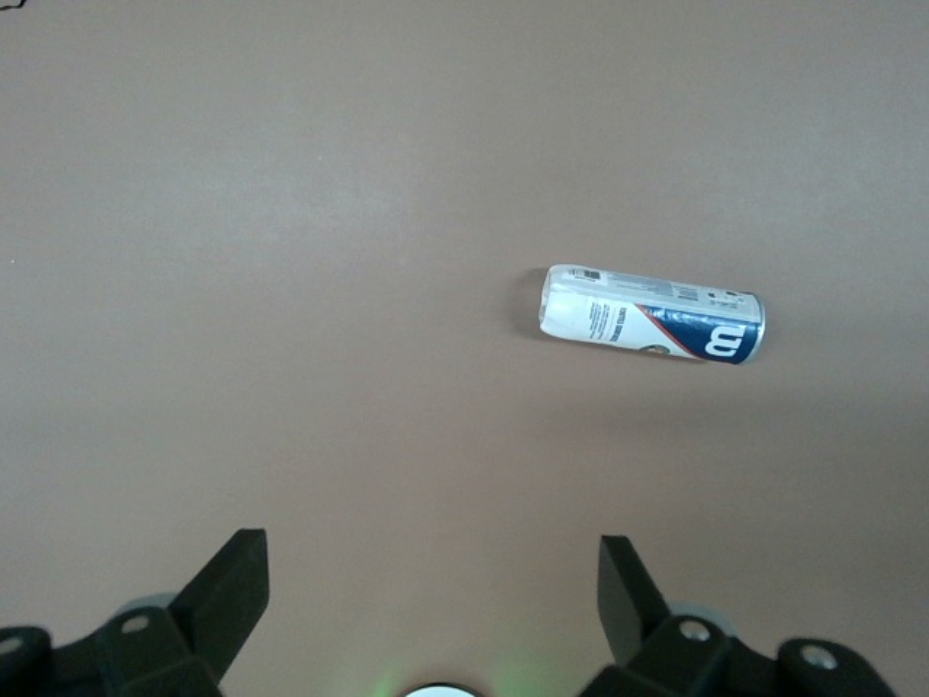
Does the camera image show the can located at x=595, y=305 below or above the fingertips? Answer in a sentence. In the camera image, the can located at x=595, y=305 is above the fingertips.
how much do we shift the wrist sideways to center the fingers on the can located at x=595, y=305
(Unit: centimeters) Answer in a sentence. The lateral move that lines the hand up with the can located at x=595, y=305 is 13.2 centimeters right.
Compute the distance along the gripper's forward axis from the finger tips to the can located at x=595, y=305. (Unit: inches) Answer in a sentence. Along where the gripper points, the separation between its tips and the can located at x=595, y=305 is 15.2 inches.
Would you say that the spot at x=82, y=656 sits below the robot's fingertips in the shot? Yes.
